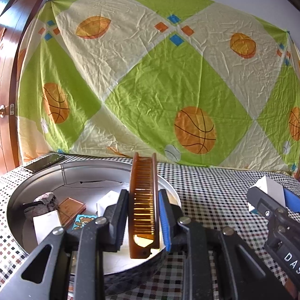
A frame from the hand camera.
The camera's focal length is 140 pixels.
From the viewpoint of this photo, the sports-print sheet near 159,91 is 0.416 meters away.
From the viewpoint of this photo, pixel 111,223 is 0.071 meters away.
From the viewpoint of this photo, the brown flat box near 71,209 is 0.195 meters away.
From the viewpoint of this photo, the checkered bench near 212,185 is 0.375 meters away.
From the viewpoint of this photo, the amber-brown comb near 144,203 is 0.107 meters away.
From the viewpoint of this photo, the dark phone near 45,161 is 0.393 meters away.
